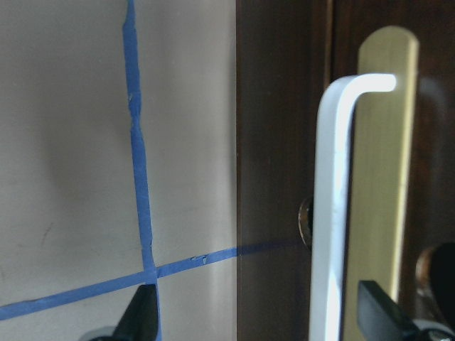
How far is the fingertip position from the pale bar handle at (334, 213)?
About 5 cm
